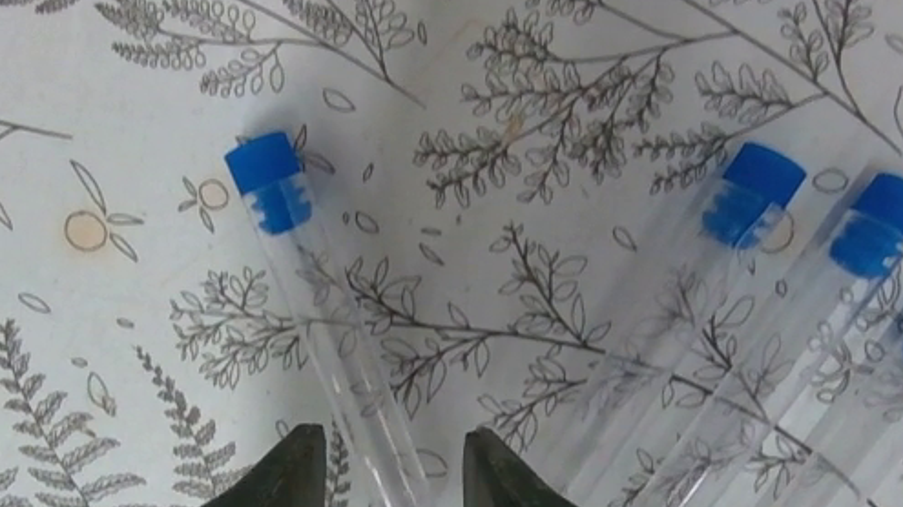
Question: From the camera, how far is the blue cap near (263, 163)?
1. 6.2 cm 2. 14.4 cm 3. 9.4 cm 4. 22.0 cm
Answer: 2. 14.4 cm

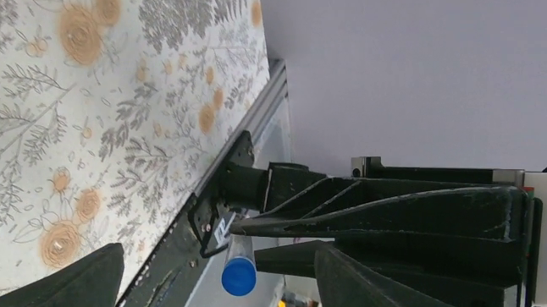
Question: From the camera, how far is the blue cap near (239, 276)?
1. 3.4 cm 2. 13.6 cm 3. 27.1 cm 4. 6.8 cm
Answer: 2. 13.6 cm

